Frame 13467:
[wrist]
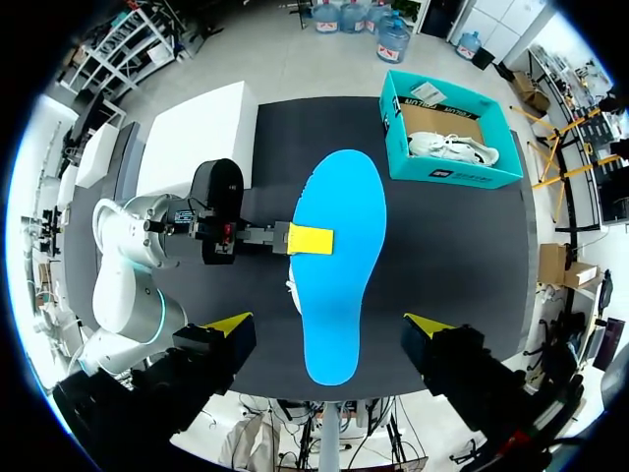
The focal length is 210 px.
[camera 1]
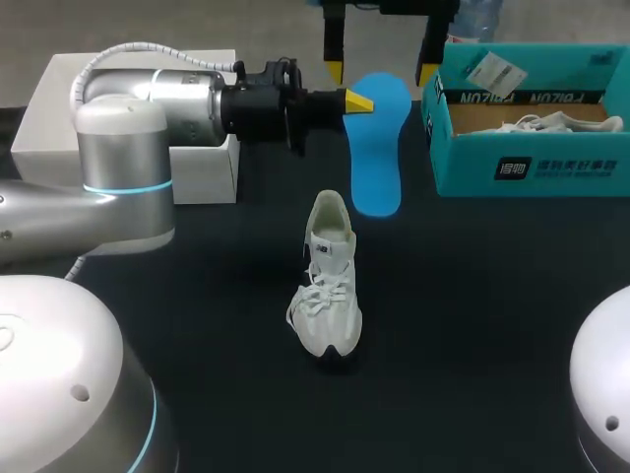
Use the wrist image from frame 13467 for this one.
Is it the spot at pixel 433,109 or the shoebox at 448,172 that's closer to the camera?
The shoebox at 448,172
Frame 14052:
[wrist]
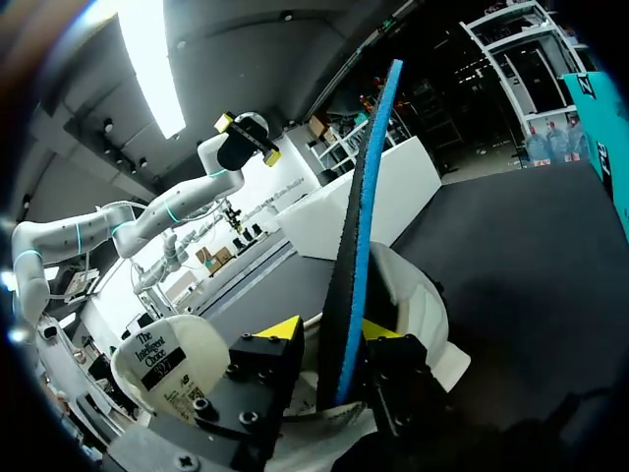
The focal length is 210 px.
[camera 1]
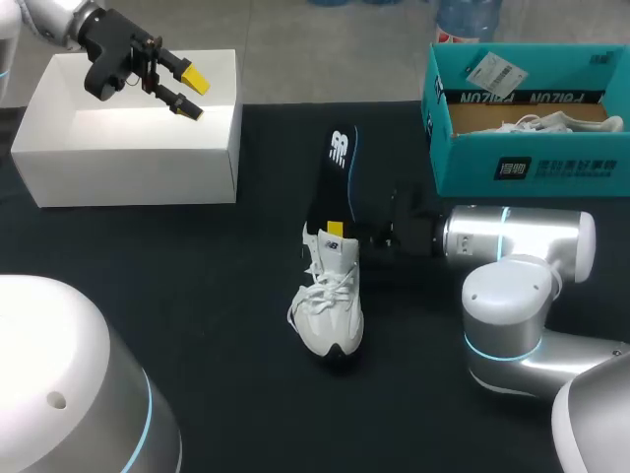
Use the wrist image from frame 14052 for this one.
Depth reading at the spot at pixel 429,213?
Approximately 37.6 cm
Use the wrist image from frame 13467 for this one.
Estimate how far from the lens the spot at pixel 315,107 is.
Approximately 55.3 cm
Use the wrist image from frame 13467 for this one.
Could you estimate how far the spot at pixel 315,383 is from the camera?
Approximately 52.4 cm
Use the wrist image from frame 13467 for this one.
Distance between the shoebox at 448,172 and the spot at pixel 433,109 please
Approximately 29.4 cm
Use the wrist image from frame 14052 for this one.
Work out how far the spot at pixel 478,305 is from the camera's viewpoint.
Approximately 15.2 cm
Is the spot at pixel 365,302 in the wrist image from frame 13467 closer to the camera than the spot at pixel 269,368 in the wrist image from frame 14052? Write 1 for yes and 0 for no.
0
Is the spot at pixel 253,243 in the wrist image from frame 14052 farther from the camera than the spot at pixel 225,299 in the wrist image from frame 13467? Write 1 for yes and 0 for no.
1
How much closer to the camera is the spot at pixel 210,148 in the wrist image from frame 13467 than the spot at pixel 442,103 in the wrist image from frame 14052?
279.9 cm
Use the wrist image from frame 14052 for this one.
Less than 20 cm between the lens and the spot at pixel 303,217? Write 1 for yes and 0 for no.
0
